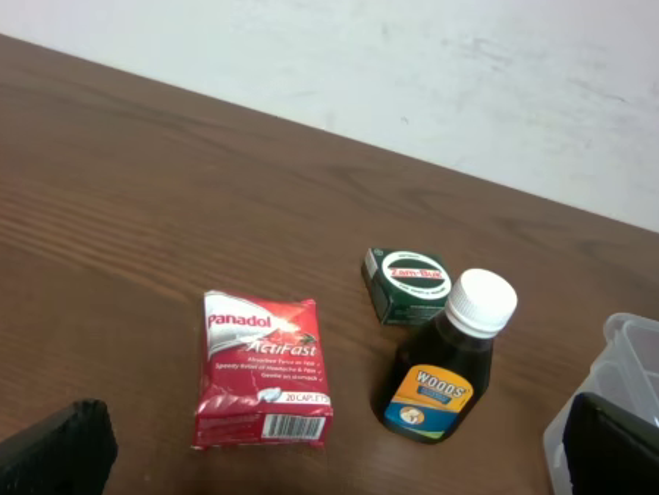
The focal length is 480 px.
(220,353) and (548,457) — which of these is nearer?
(220,353)

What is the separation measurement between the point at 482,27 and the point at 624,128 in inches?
8.24

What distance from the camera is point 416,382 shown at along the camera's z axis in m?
0.254

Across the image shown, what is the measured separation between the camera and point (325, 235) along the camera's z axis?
43.1 cm

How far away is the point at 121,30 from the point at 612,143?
24.51 inches

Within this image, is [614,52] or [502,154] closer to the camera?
[614,52]

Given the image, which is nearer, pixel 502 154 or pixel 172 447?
pixel 172 447

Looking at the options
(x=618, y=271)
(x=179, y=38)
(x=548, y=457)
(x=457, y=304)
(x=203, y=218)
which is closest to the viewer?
(x=457, y=304)

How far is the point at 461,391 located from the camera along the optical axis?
246mm

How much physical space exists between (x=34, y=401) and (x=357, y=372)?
18.5 centimetres

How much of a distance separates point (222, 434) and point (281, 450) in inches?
1.38

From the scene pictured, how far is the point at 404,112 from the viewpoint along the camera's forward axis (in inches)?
23.43

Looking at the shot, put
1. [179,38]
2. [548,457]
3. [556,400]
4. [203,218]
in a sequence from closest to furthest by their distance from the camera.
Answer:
1. [548,457]
2. [556,400]
3. [203,218]
4. [179,38]

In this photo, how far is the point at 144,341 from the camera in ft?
0.952

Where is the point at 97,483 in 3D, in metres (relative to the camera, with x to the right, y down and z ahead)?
(-0.044, 0.045, 0.090)

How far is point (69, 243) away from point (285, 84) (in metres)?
0.354

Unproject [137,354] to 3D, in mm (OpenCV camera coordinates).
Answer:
(-114, 64, 281)

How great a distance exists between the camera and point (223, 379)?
24.0 centimetres

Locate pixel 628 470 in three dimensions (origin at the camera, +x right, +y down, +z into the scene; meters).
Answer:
(0.048, 0.036, 0.076)

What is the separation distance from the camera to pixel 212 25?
1.894ft

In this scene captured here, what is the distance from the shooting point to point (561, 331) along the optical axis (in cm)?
40.4

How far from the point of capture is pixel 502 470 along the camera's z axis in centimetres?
28.0

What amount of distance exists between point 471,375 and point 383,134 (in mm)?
430
